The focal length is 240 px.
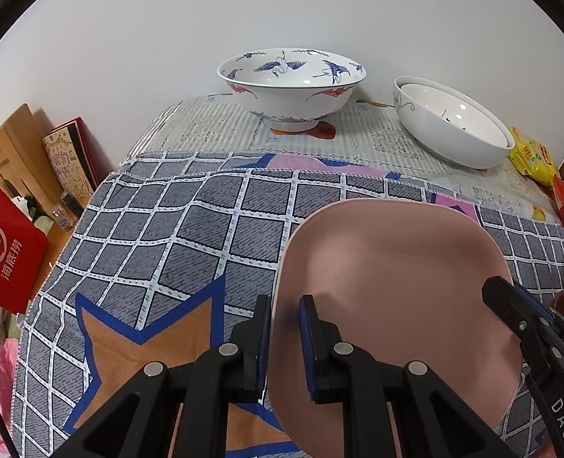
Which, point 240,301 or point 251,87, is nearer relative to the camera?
point 240,301

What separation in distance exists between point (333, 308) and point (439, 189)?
0.604ft

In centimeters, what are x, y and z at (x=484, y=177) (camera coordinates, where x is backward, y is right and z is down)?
(-25.1, 28.6, -7.8)

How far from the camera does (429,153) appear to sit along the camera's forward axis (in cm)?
27.6

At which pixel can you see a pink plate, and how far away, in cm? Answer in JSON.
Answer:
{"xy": [390, 282], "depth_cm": 13.9}

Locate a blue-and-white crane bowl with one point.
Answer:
(291, 83)

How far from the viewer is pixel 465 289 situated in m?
0.12

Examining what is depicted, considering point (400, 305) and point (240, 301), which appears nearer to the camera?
point (400, 305)

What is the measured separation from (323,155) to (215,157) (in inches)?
4.65

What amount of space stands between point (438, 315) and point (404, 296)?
2.8cm

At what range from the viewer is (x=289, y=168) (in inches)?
8.81

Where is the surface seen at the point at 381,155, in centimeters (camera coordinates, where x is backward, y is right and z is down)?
(-26.2, 11.7, -8.7)

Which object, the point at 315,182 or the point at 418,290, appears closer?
the point at 418,290

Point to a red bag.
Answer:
(2,246)

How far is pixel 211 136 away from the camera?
0.945ft

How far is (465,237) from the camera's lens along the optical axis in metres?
0.13

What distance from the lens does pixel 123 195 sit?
22.8 centimetres

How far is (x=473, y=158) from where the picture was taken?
215 mm

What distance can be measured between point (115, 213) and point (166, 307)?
136mm

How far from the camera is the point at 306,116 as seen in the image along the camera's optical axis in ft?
0.81
